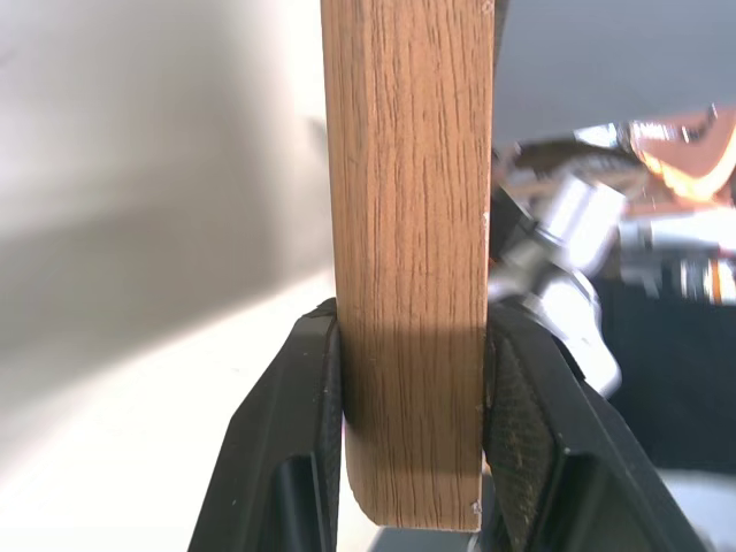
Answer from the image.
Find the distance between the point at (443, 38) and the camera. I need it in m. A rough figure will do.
0.07m
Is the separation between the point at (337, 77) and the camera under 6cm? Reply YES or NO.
NO
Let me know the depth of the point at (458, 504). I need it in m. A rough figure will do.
0.09m
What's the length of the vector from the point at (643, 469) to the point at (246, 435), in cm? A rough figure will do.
5cm
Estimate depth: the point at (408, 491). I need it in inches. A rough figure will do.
3in
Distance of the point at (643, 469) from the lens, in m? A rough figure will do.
0.06m
